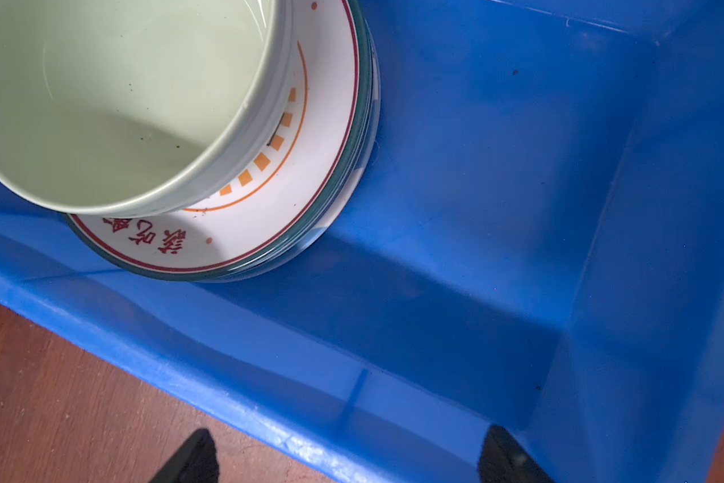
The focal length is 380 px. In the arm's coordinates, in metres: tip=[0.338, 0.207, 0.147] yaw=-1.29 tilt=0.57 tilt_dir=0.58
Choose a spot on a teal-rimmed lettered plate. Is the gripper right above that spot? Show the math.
Teal-rimmed lettered plate: pixel (331, 123)
Spot straight below the gripper: (384, 340)
Gap right in the image ≈ -0.023 m
Gap up in the image ≈ 0.109 m
Image right, in the arm's axes = (cos(yaw), sin(yaw)) = (cos(-1.29), sin(-1.29)) = (0.277, -0.961)
Image up, in the arm's axes = (-sin(yaw), cos(yaw)) = (0.961, 0.277)
Move = gap right × image right + gap up × image up = -0.023 × (0.277, -0.961) + 0.109 × (0.961, 0.277) = (0.098, 0.052) m
Target = tip + move = (0.338, 0.207) + (0.098, 0.052) = (0.436, 0.259) m
Distance to move = √(0.098² + 0.052²) = 0.111 m
Lined up (within 0.02 m)? 0.111 ≥ 0.02, so no
